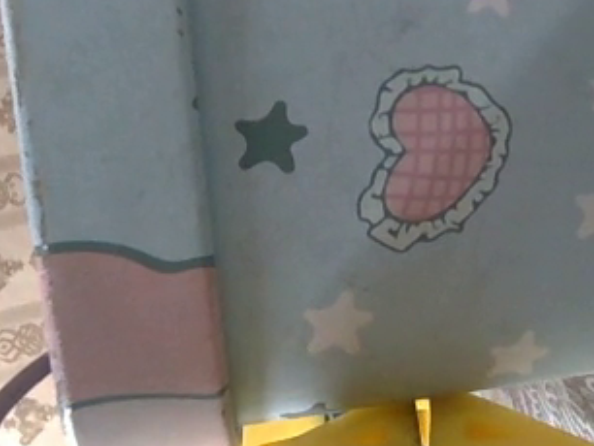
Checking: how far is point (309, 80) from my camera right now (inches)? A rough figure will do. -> 3 inches
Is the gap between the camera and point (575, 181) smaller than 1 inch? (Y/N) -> N
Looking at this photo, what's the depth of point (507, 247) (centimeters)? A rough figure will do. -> 8 centimeters
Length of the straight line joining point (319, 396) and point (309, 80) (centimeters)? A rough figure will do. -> 3 centimeters
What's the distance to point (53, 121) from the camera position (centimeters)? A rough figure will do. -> 7 centimeters
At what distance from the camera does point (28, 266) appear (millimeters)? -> 773 millimeters
